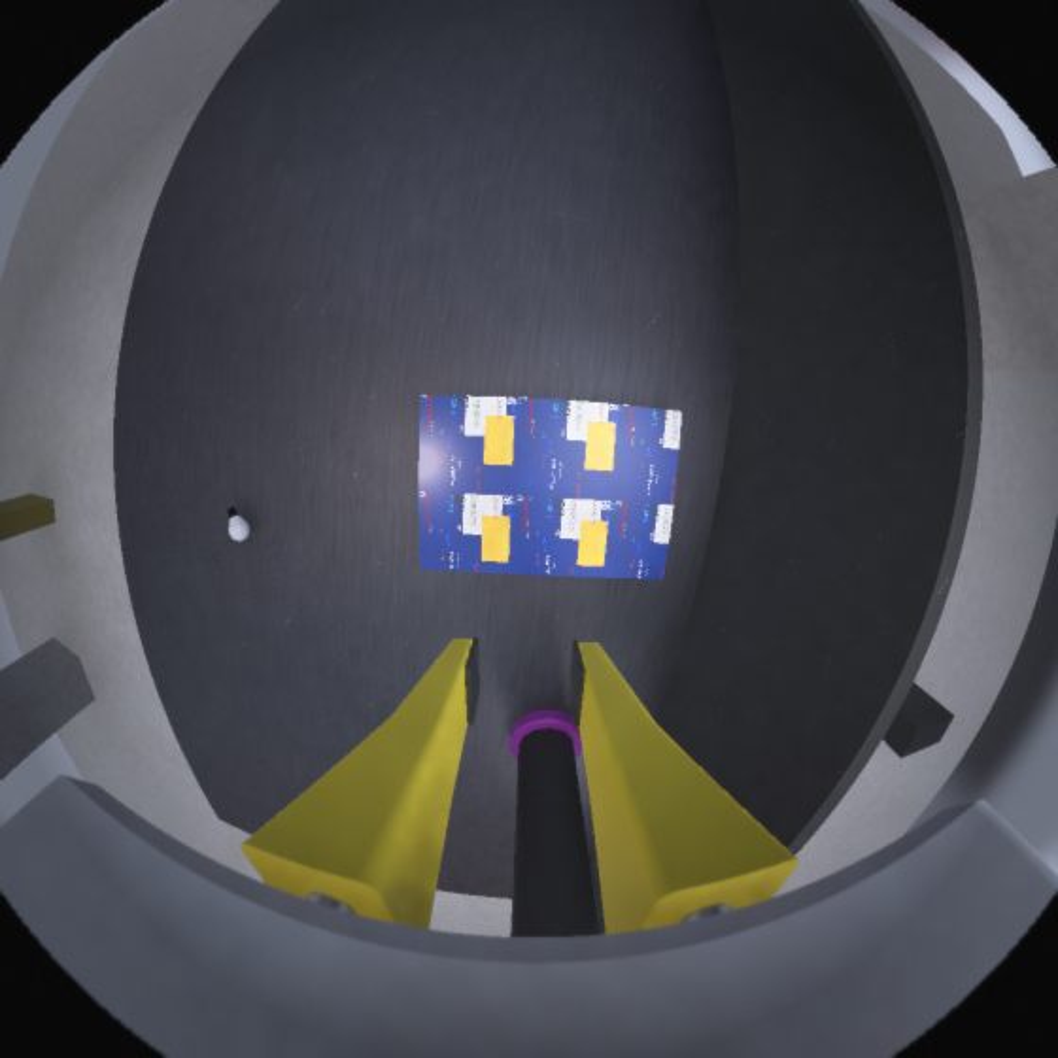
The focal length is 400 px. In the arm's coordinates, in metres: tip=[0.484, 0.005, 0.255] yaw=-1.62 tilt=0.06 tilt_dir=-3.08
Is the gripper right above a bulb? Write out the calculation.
Bulb: pixel (237, 526)
Going straight down, the gripper lands at: (527, 506)
Gap right in the picture ~ -0.322 m
Gap up in the picture ~ -0.028 m
Picture right, in the arm's axes = (cos(yaw), sin(yaw)) = (cos(-1.62), sin(-1.62)) = (-0.049, -0.999)
Picture up, in the arm's axes = (-sin(yaw), cos(yaw)) = (0.999, -0.049)
Move = gap right * picture right + gap up * picture up = -0.322 * (-0.049, -0.999) + (-0.028) * (0.999, -0.049) = (-0.012, 0.323) m
Target = tip + move = (0.484, 0.005) + (-0.012, 0.323) = (0.472, 0.328) m
Length of the move = sqrt((-0.012)**2 + 0.323**2) = 0.323 m
Lined up (within 0.02 m)? 0.323 >= 0.02, so no
